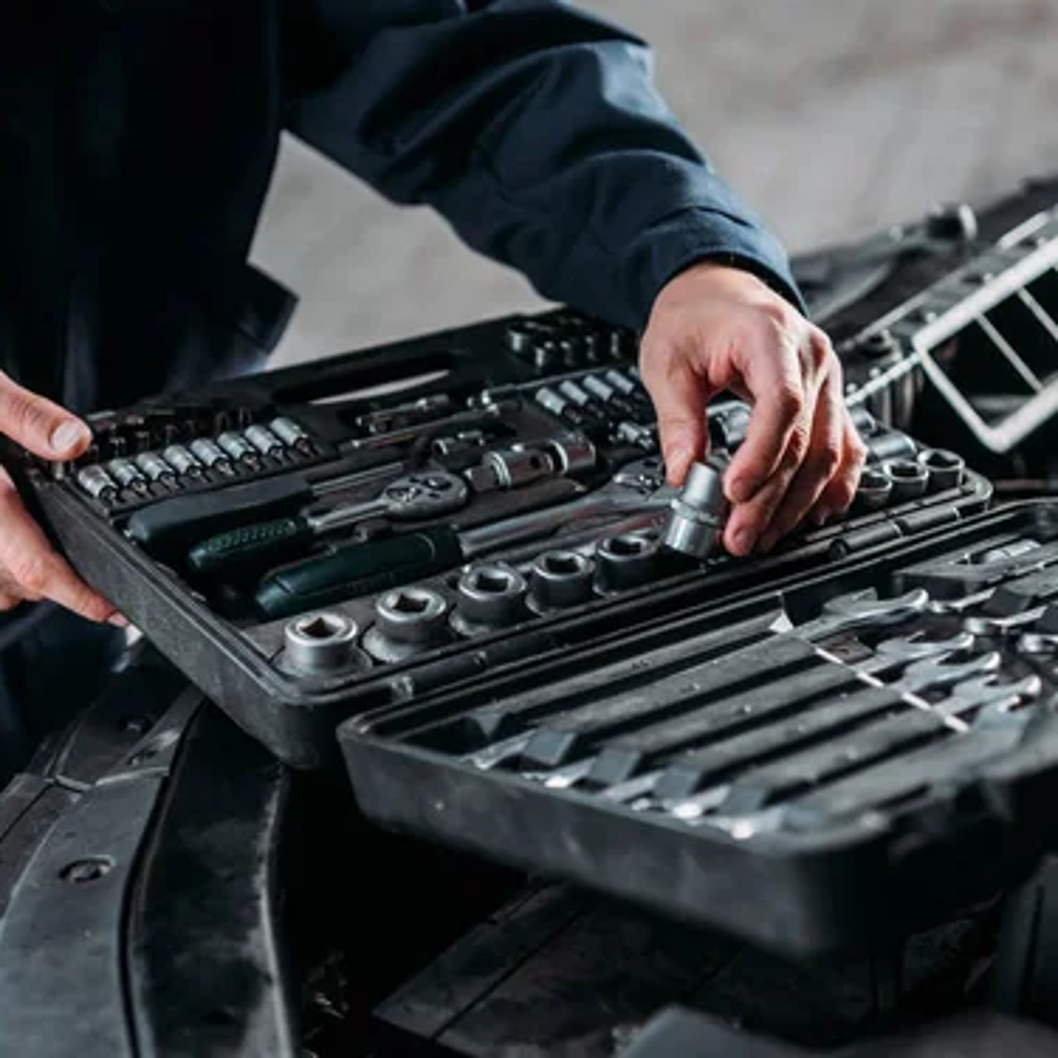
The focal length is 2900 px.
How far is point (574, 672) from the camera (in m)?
1.04
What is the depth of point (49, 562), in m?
1.15
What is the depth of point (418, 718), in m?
1.00
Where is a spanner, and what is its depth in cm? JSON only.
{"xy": [692, 681], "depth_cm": 101.3}
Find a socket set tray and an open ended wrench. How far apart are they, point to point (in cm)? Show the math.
Socket set tray: pixel (424, 523), depth ≈ 116.3 cm
Open ended wrench: pixel (782, 627), depth ≈ 108.1 cm
Offset across the image ≈ 14.2 cm
Depth offset = 116.3 − 108.1 = 8.2 cm
Distance = √(offset across the image² + depth offset²) = √(14.2² + 8.2²) = 16.4 cm
